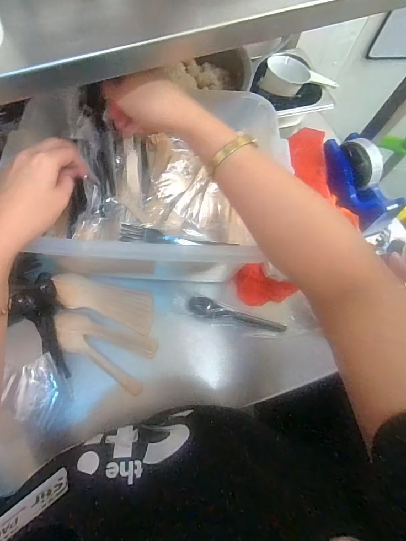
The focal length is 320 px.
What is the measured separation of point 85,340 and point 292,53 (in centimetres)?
66.7

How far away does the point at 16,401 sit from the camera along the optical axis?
42.1 cm

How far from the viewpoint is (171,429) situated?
28.1 cm

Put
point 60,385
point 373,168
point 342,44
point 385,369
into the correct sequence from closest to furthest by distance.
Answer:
point 385,369 < point 60,385 < point 373,168 < point 342,44

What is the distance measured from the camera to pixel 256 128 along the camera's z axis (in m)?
0.42

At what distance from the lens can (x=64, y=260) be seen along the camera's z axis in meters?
0.48

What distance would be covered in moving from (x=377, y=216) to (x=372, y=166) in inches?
2.99

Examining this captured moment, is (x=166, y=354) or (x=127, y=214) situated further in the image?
(x=166, y=354)

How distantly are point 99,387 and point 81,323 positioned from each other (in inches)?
3.60

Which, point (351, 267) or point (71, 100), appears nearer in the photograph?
point (351, 267)

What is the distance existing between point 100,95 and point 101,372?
370mm

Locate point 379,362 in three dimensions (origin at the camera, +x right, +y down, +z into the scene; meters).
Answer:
(0.125, 0.065, 0.264)

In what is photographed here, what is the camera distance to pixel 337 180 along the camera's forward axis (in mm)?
551

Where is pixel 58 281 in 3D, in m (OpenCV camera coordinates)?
(-0.229, 0.016, 0.478)

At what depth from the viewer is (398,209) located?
51.3cm

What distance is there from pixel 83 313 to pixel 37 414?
14.1cm

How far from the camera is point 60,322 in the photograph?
0.46 m

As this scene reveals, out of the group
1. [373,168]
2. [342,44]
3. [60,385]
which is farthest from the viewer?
[342,44]

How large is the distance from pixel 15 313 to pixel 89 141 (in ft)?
0.90

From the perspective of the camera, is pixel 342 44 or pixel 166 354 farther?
pixel 342 44

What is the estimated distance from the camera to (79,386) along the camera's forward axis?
448 mm

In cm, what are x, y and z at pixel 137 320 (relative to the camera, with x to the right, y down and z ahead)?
(-10.3, 7.3, 48.4)

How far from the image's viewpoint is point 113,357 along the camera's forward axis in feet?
1.53
